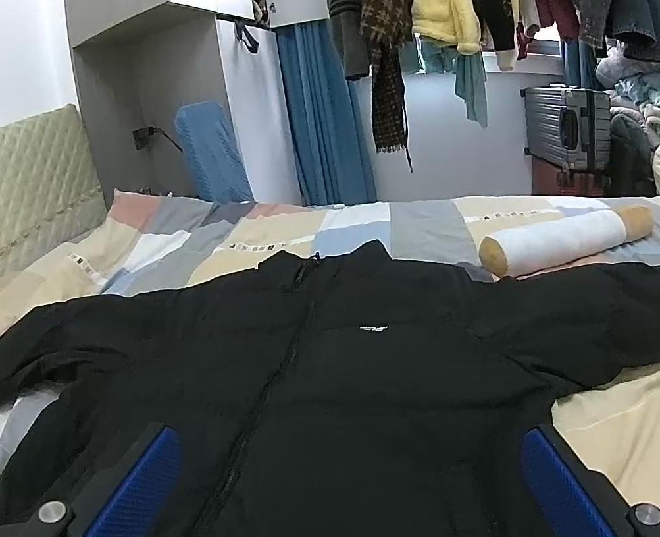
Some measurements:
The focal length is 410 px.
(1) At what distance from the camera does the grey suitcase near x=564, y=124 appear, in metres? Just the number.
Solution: 1.58
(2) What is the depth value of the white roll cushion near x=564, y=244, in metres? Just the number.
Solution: 0.60
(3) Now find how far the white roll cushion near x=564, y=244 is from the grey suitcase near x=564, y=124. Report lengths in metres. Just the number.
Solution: 1.36
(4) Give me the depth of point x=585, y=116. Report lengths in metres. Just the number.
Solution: 1.51
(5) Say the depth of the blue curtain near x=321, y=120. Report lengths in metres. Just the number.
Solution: 2.21
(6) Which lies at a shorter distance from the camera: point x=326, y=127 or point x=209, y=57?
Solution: point x=209, y=57
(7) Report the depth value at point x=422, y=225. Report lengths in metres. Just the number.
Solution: 0.86
